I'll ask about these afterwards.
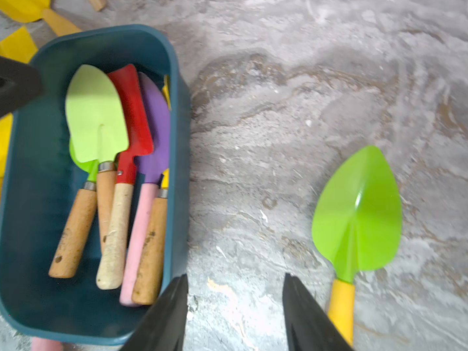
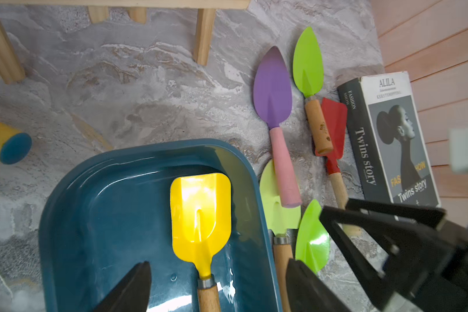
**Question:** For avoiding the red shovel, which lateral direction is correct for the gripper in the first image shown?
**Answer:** right

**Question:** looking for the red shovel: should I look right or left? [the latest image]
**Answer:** right

